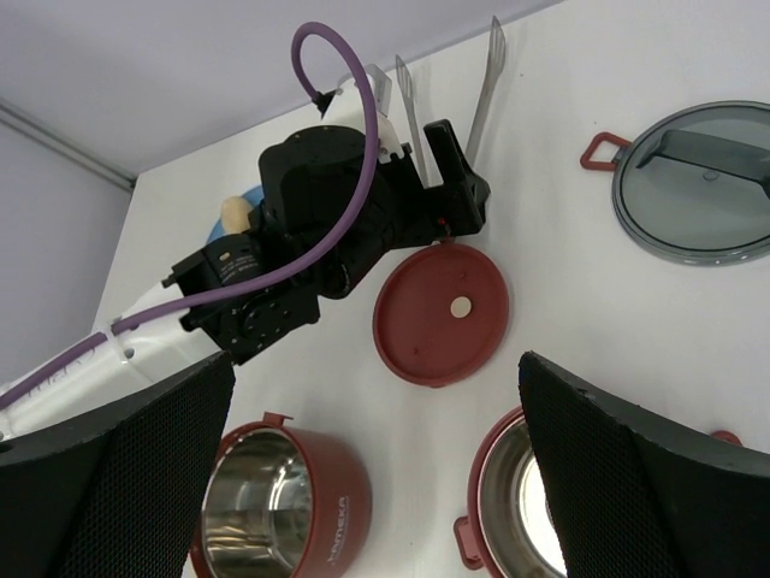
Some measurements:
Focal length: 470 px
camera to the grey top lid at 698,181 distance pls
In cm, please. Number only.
37.8
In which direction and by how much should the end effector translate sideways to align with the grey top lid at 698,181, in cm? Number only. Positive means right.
25.9
